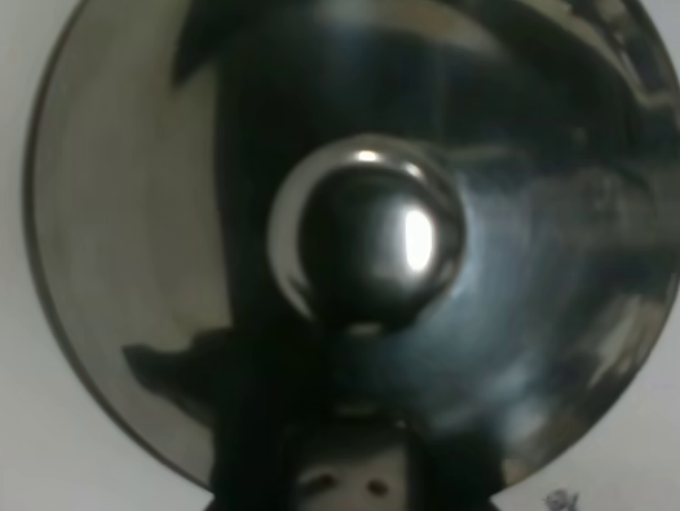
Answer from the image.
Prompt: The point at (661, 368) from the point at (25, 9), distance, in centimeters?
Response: 25.5cm

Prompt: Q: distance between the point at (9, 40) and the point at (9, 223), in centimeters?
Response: 7.0cm

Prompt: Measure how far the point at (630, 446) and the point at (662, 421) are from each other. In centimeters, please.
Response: 1.3cm

